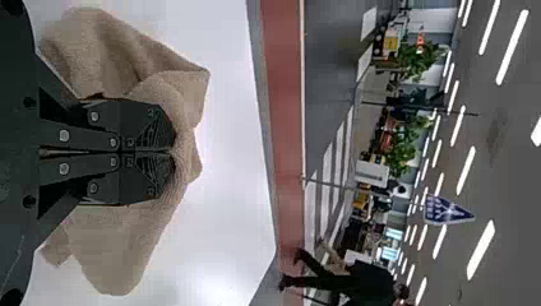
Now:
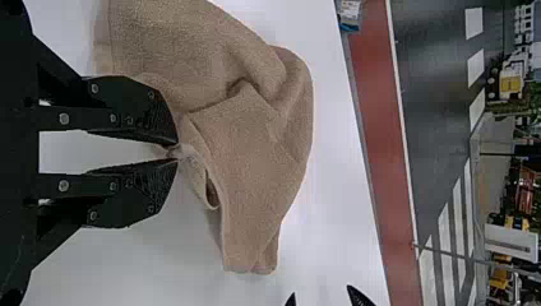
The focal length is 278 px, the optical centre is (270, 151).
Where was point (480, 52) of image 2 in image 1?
[373, 9]
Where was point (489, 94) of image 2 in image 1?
[375, 50]
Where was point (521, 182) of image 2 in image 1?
[385, 128]
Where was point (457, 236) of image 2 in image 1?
[336, 170]
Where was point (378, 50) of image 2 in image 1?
out of view
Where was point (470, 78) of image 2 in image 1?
[363, 32]
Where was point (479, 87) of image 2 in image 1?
[368, 42]
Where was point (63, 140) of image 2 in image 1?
out of view
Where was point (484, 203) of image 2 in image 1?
[359, 142]
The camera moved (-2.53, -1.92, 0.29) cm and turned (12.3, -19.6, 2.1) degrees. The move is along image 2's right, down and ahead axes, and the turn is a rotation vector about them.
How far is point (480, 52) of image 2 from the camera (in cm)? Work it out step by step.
Match in image 1: (373, 9)
Lens distortion: small
Corrected for the turn = (373, 9) rotated by (-12.3, 19.6, -2.1) degrees = (480, 52)
Shift in x = 480 − 480 = 0 px, too small to triangulate
Depth ≈ 635.9 cm
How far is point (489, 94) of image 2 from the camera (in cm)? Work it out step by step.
Match in image 1: (375, 50)
Lens distortion: small
Corrected for the turn = (375, 50) rotated by (-12.3, 19.6, -2.1) degrees = (490, 94)
Shift in x = 490 − 489 = 1 px, too small to triangulate
Depth ≈ 716.6 cm
